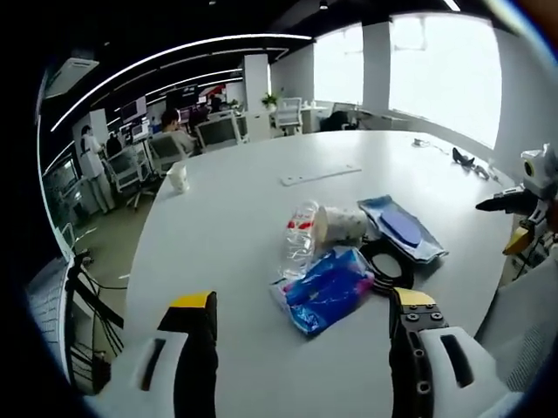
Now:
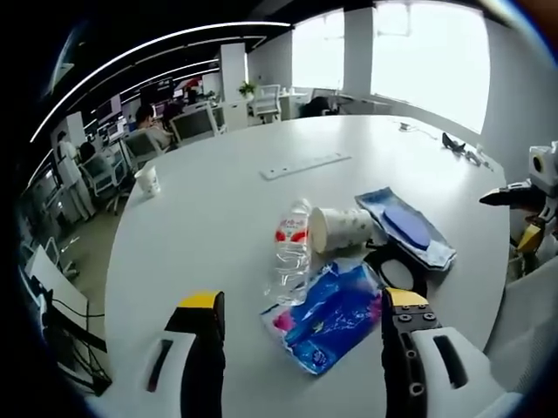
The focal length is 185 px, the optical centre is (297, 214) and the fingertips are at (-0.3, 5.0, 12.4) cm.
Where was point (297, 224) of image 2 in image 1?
[305, 217]
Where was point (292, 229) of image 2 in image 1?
[300, 220]
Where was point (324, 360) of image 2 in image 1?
[315, 323]
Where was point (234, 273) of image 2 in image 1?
[251, 254]
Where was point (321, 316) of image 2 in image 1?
[316, 286]
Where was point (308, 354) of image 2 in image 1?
[302, 316]
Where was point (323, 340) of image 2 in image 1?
[317, 307]
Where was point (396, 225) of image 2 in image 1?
[390, 226]
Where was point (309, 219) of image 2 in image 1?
[315, 214]
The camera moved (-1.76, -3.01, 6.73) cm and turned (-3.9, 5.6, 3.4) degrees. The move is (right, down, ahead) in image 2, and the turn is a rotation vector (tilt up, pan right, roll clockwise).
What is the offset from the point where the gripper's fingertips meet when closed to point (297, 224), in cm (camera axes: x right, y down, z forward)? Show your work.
Same point in image 1: (305, 217)
Lens distortion: small
Corrected for the turn = (305, 217) rotated by (3.9, -5.6, -3.4) degrees = (287, 204)
Shift in y = 204 - 224 = -20 px
Pixels from centre = 204 - 214 = -10 px
Depth = (focal length * move down - pixels from centre * move ahead) / shift = (185 * (-3.01) - (-10) * 6.73) / (-20) = (-556.85 - (-67.3)) / (-20) = -489.55 / (-20) = 24.5 cm
Right of the camera = (x - centre x) * depth / focal length = (297 - 297) * 24.5 / 185 = 0.0 cm
Down from the camera = (y - centre y) * depth / focal length = (224 - 214) * 24.5 / 185 = 1.3 cm
Offset = (right, down, depth) - fingertips = (0.0, 1.3, 24.5) - (-0.3, 5.0, 12.4) = (0.3, -3.7, 12.1) cm
Would closing now pinch that exact spot? no
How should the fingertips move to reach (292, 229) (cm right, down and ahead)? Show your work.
Same point in image 1: (300, 220)
Lens distortion: small
Corrected for the turn = (300, 220) rotated by (3.9, -5.6, -3.4) degrees = (282, 208)
Shift in y = 208 - 229 = -21 px
Pixels from centre = 208 - 214 = -6 px
Depth = (focal length * move down - pixels from centre * move ahead) / shift = (185 * (-3.01) - (-6) * 6.73) / (-21) = (-556.85 - (-40.38)) / (-21) = -516.47 / (-21) = 24.6 cm
Right of the camera = (x - centre x) * depth / focal length = (292 - 297) * 24.6 / 185 = -0.7 cm
Down from the camera = (y - centre y) * depth / focal length = (229 - 214) * 24.6 / 185 = 2.0 cm
Offset = (right, down, depth) - fingertips = (-0.7, 2.0, 24.6) - (-0.3, 5.0, 12.4) = (-0.4, -3.0, 12.2) cm
Would closing now pinch that exact spot? no
